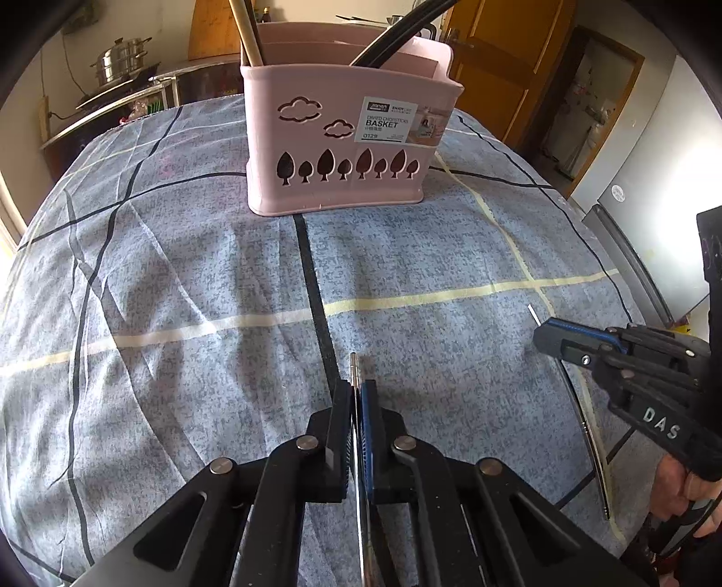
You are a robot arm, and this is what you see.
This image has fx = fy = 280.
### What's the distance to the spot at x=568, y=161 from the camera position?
Depth: 242.2 centimeters.

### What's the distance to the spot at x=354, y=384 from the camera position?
Depth: 12.5 centimeters.

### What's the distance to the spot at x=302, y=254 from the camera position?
Depth: 16.5 centimeters.

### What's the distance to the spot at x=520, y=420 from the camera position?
Depth: 13.3 centimeters.

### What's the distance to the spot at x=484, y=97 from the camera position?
Depth: 102.3 centimeters.

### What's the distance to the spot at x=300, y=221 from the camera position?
Depth: 18.0 centimeters.

